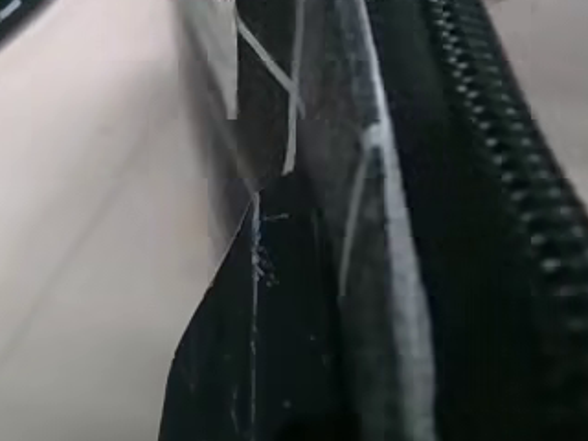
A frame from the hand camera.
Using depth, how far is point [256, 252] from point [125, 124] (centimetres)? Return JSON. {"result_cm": 20.1}
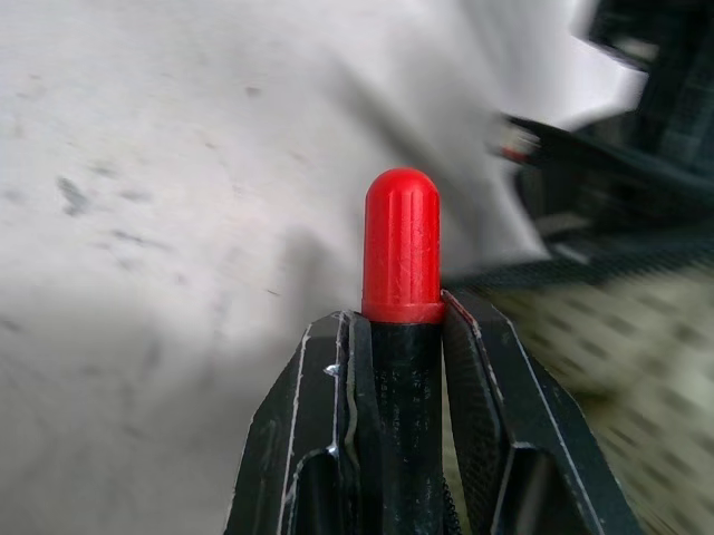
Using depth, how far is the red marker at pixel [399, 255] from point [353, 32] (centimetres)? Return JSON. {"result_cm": 9.1}
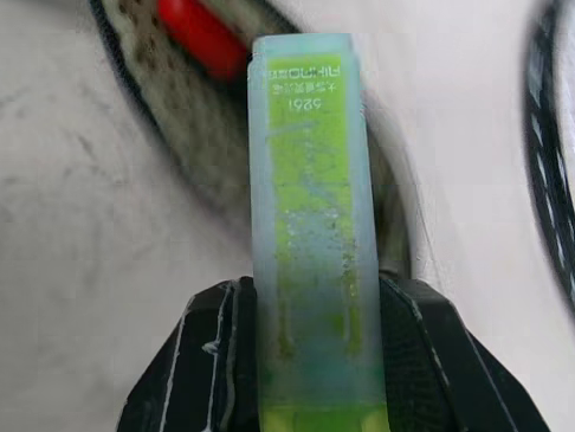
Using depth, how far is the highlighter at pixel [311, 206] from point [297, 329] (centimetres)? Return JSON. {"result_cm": 2.4}
